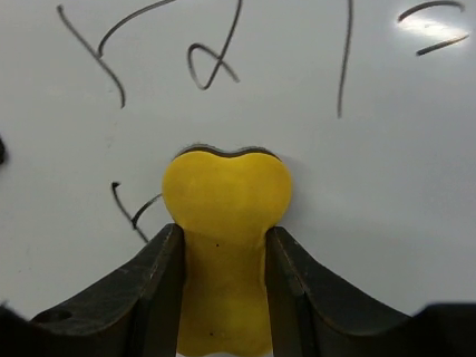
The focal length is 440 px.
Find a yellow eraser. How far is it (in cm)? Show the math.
Position in the image: (224, 198)
Opposite edges: (226, 153), (226, 351)
Size in the image = 351 - 153 = 198 px
Actual size ≈ 6.4 cm
Distance = focal length · actual size / size in the image = 440 · 6.4 / 198 = 14.2 cm
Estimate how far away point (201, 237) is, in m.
0.136
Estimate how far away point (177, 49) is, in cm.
13.7
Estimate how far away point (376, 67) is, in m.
0.138
